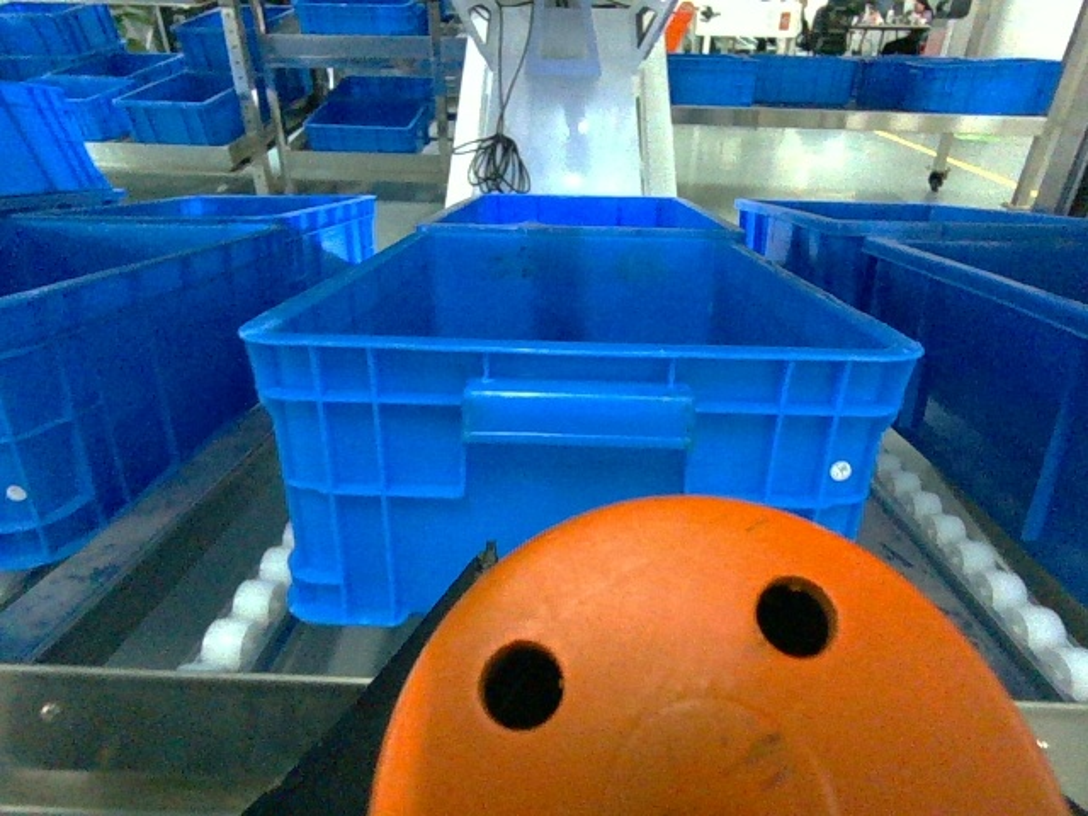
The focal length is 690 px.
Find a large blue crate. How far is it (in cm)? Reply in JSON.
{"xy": [485, 383], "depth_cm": 30.7}
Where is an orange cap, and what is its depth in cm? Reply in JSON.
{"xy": [674, 655], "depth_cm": 6.9}
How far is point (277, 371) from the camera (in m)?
0.314
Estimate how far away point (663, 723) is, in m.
0.065
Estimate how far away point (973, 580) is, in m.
0.450
